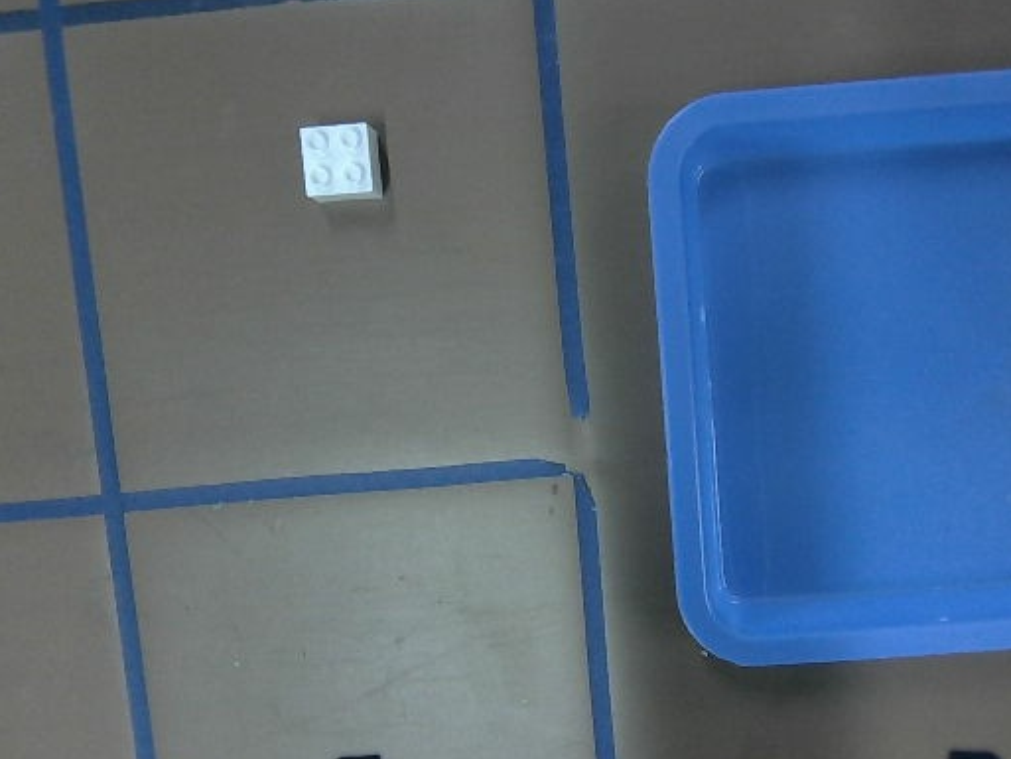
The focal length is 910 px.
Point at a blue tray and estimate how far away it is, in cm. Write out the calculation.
Position in the image: (941, 288)
Edge pixels: (933, 77), (972, 650)
Size in pixels = √((972 − 933)² + (650 − 77)²) = 574 px
Real size ≈ 26.4 cm
Distance = focal length × real size ÷ size in pixels = 910 × 26.4 ÷ 574 = 41.9 cm
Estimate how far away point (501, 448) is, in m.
0.460
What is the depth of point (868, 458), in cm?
45.5
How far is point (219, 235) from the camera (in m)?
0.453
